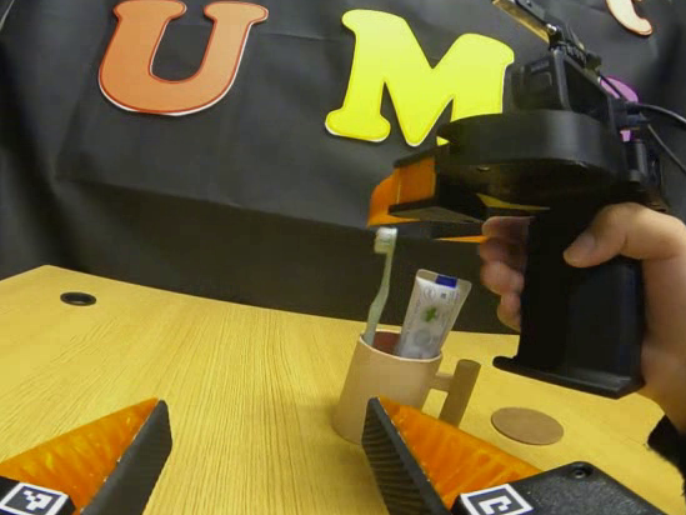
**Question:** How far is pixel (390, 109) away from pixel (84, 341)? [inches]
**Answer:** 24.0 inches

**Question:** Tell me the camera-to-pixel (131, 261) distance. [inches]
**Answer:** 23.6 inches

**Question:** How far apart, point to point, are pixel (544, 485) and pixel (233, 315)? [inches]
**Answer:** 21.7 inches

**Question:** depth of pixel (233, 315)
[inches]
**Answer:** 22.9 inches

